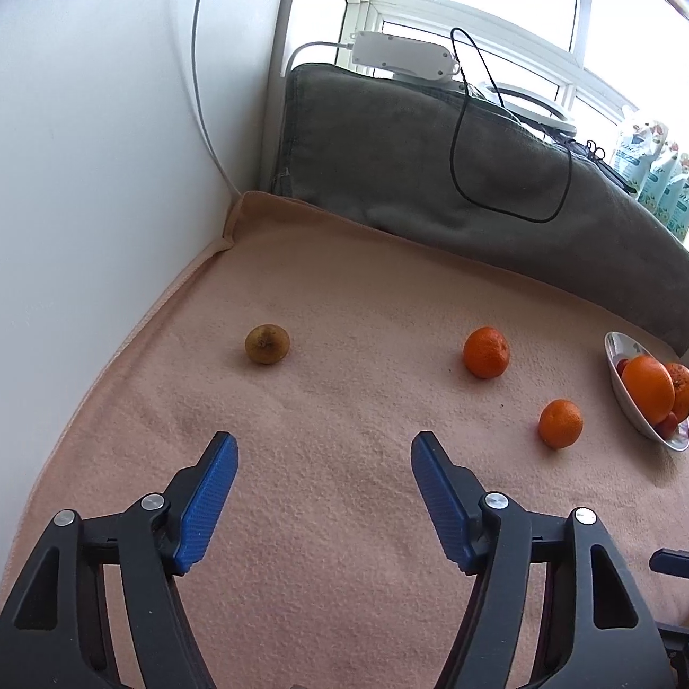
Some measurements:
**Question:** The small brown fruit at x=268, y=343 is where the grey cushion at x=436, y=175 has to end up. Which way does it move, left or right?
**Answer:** Left.

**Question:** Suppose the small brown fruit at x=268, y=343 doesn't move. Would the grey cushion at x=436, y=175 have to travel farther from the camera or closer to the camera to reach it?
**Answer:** Closer.

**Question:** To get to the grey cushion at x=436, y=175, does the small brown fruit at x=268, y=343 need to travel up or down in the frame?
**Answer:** Up.

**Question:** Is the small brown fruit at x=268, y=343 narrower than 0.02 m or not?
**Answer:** No.

